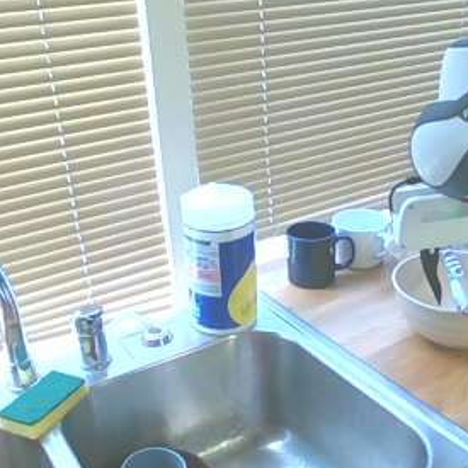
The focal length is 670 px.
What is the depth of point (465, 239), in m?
0.844
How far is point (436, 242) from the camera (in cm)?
84.6
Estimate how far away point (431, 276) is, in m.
0.880
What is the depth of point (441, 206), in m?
0.821
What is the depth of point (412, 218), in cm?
82.9
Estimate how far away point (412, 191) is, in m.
0.826
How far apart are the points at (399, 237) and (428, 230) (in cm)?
3.6
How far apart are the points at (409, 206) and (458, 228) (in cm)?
7.3
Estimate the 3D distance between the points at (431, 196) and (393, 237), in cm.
7.1
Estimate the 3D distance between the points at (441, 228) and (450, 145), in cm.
22.1
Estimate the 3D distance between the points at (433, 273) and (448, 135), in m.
0.287
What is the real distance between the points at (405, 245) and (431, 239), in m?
0.032
